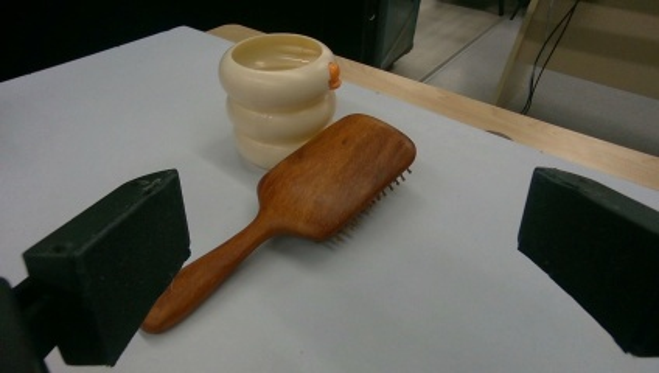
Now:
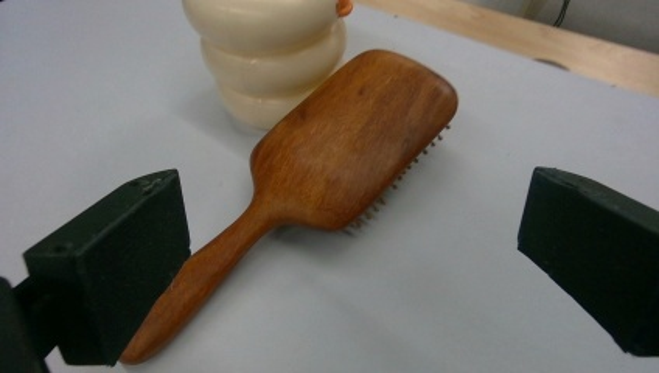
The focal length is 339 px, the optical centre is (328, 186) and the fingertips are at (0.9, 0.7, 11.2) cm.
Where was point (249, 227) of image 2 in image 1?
[254, 233]
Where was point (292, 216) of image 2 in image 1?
[288, 227]
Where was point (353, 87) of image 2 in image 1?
[339, 138]
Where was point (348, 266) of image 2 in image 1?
[329, 271]
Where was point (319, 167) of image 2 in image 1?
[310, 191]
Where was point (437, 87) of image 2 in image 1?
[400, 141]
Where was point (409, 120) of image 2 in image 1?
[378, 162]
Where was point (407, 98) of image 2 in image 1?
[378, 147]
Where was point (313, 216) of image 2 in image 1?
[303, 227]
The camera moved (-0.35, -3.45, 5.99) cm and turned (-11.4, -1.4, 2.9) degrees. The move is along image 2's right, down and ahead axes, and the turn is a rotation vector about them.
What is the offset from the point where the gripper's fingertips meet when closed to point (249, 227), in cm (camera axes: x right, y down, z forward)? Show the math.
Same point in image 1: (254, 233)
Lens distortion: small
Corrected for the turn = (254, 233) rotated by (11.4, 1.4, -2.9) degrees = (264, 169)
Parallax in y = 169 − 227 = -58 px
Pixels from centre = 169 − 186 = -17 px
Depth = (focal length × move down − pixels from centre × move ahead) ÷ parallax = (339 × (-3.45) − (-17) × 5.99) ÷ (-58) = (-1169.55 − (-101.83)) ÷ (-58) = -1067.72 ÷ (-58) = 18.4 cm
Right of the camera = (x − centre x) × depth ÷ focal length = (249 − 328) × 18.4 ÷ 339 = -4.3 cm
Down from the camera = (y − centre y) × depth ÷ focal length = (227 − 186) × 18.4 ÷ 339 = 2.2 cm
From the fingertips = (right, down, depth) − fingertips = (-4.3, 2.2, 18.4) − (0.9, 0.7, 11.2) = (-5.2, 1.5, 7.2) cm
Is that point where the fingertips would close? no
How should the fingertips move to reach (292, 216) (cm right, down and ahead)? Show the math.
Same point in image 1: (288, 227)
Lens distortion: small
Corrected for the turn = (288, 227) rotated by (11.4, 1.4, -2.9) degrees = (297, 161)
Parallax in y = 161 − 216 = -55 px
Pixels from centre = 161 − 186 = -25 px
Depth = (focal length × move down − pixels from centre × move ahead) ÷ parallax = (339 × (-3.45) − (-25) × 5.99) ÷ (-55) = (-1169.55 − (-149.75)) ÷ (-55) = -1019.8 ÷ (-55) = 18.5 cm
Right of the camera = (x − centre x) × depth ÷ focal length = (292 − 328) × 18.5 ÷ 339 = -2.0 cm
Down from the camera = (y − centre y) × depth ÷ focal length = (216 − 186) × 18.5 ÷ 339 = 1.6 cm
From the fingertips = (right, down, depth) − fingertips = (-2.0, 1.6, 18.5) − (0.9, 0.7, 11.2) = (-2.9, 0.9, 7.3) cm
Is that point where the fingertips would close? no
